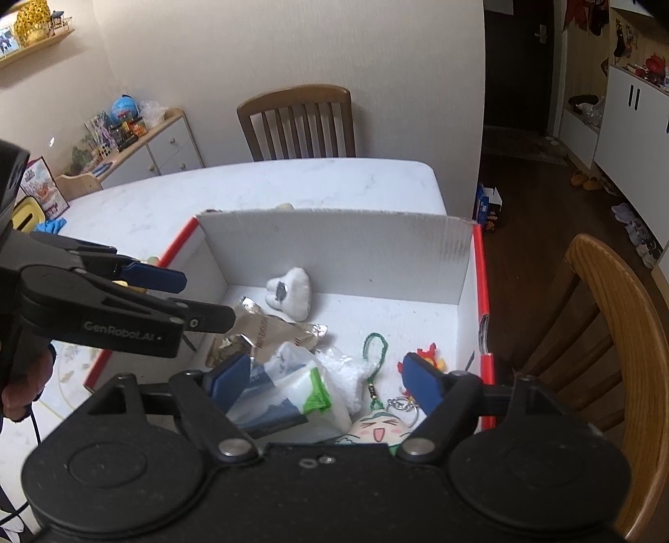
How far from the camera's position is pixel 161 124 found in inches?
42.71

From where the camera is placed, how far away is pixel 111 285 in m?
0.13

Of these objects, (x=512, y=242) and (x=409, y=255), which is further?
(x=512, y=242)

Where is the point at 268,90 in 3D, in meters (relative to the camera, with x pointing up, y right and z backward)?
(0.784, -0.239, -1.063)

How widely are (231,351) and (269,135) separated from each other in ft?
3.67

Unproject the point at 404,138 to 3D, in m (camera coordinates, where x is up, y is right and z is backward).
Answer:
(0.594, 0.312, -1.142)

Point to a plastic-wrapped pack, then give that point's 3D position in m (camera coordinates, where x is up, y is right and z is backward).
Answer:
(293, 389), at (-0.071, -0.024, -0.204)

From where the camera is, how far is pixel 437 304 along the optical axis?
1.014 feet

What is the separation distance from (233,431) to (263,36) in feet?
4.26

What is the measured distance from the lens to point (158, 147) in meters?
1.05

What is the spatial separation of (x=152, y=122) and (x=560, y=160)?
278.4 centimetres

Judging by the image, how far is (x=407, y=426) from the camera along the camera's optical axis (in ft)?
0.69

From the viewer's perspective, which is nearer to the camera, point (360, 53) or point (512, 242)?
point (360, 53)

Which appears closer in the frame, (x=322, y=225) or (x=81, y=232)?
(x=322, y=225)

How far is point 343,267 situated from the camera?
31.0 centimetres

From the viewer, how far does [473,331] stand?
19.9 centimetres

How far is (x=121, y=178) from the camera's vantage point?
0.88 metres

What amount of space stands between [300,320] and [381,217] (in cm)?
13.3
